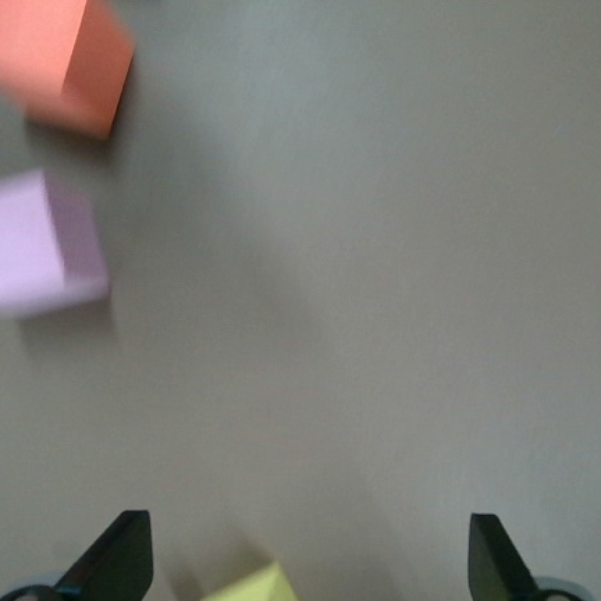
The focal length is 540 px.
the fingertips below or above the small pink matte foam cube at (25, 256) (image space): Below.
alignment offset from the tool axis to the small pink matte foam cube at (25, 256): Left 16.7 cm, up 9.6 cm.
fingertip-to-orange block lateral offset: Left 15.0 cm.
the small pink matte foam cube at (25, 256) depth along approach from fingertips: 14.2 cm.
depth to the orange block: 29.7 cm.
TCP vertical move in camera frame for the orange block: Up.
